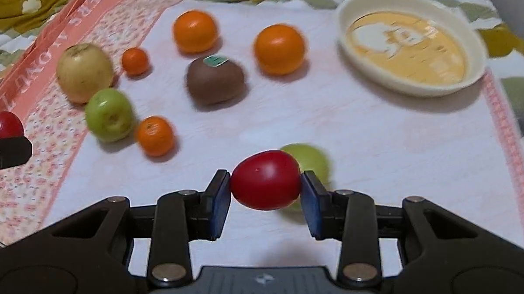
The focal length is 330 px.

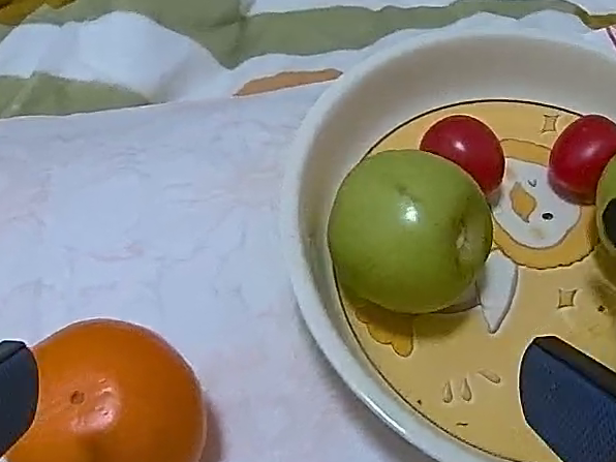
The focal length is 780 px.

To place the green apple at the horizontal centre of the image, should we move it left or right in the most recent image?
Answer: left
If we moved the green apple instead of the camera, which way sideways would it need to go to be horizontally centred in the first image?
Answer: right
